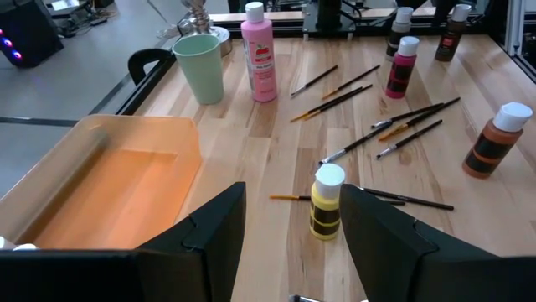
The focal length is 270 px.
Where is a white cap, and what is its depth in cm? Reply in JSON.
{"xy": [514, 114], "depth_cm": 28.6}
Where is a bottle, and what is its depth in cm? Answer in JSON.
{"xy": [499, 135], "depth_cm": 30.4}
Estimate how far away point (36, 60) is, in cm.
270.0
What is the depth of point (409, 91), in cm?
49.5
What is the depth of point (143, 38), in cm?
297.3
